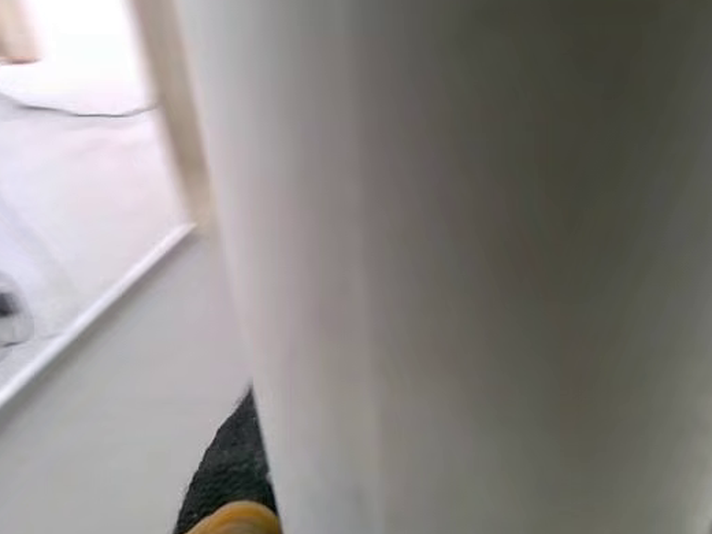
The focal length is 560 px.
**Question:** What distance separates the surface at [284, 362] from the surface at [481, 210]?
A) 2.7 centimetres
B) 1.3 centimetres
C) 5.9 centimetres
**Answer:** A)

**Question:** So how far away from us is the surface at [601, 201] in this picture?
A) 2.6 centimetres
B) 4.2 centimetres
C) 1.0 centimetres
D) 1.6 centimetres
**Answer:** B)

**Question:** Compute the norm of the vector from the surface at [332, 451] to the surface at [601, 201].
A) 3.7 centimetres
B) 6.4 centimetres
C) 2.2 centimetres
D) 10.9 centimetres
**Answer:** A)

